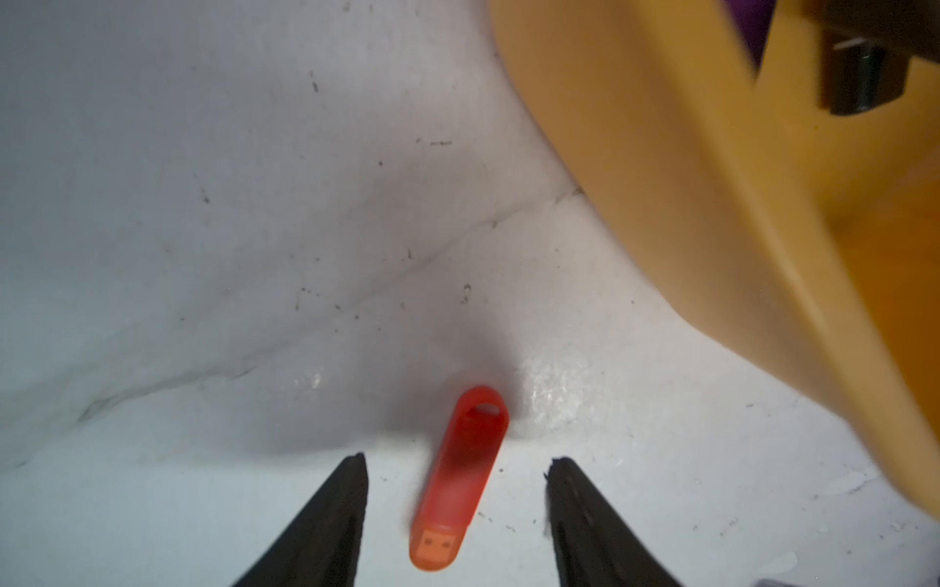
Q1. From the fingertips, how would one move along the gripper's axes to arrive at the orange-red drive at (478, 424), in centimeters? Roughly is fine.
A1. It needs 0 centimetres right, 1 centimetre up and 1 centimetre forward.

